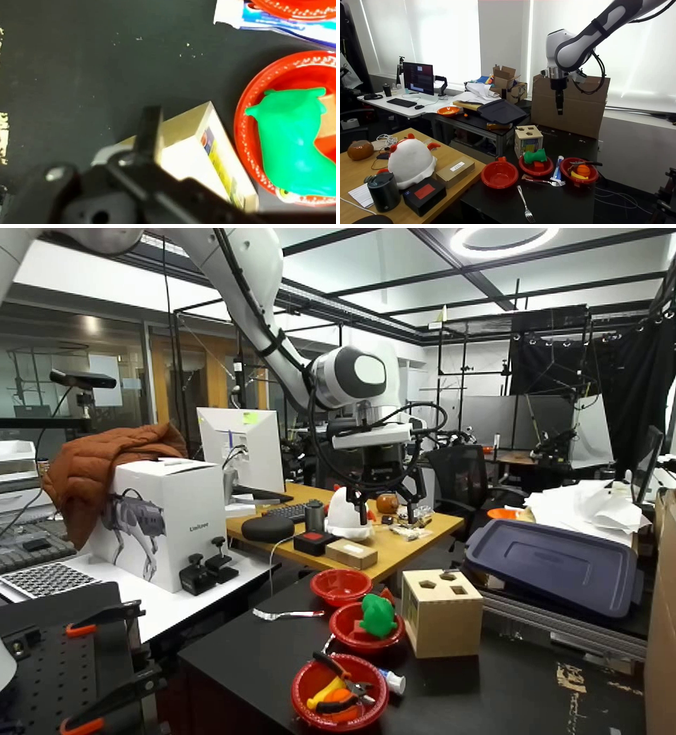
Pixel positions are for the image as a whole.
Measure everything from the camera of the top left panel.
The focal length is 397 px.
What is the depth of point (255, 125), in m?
0.438
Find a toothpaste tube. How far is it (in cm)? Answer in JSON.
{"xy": [304, 25], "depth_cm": 43.3}
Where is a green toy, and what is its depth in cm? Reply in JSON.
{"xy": [290, 145], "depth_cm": 37.9}
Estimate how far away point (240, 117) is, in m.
0.436
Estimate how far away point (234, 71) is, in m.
0.477
